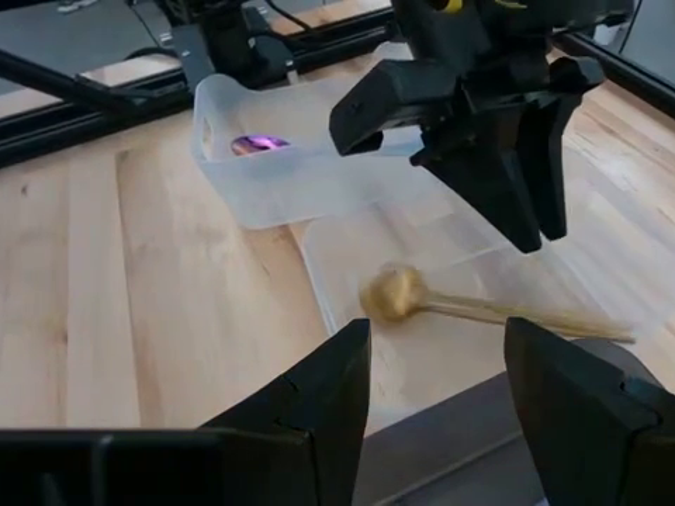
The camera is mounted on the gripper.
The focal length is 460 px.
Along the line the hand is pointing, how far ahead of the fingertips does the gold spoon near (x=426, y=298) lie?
20.5 centimetres.
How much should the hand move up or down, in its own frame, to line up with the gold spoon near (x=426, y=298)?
9.1 centimetres down.
